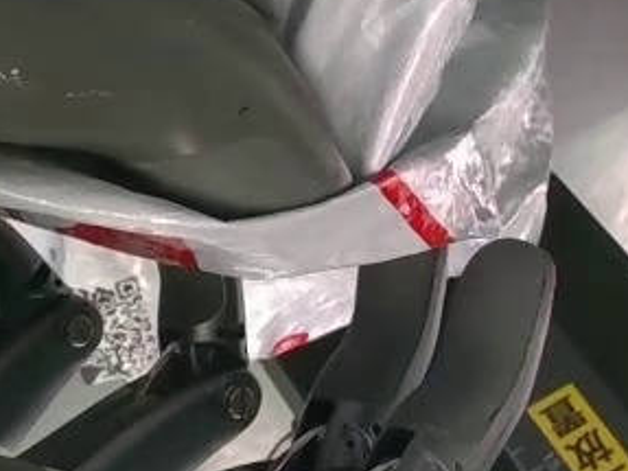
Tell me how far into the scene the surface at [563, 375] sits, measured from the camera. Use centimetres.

33.7 centimetres

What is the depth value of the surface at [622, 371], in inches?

13.3 inches

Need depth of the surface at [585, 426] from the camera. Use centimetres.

32.7 centimetres

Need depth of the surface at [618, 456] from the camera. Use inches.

12.6 inches

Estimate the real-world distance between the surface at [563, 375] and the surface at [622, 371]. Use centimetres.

2.2 centimetres

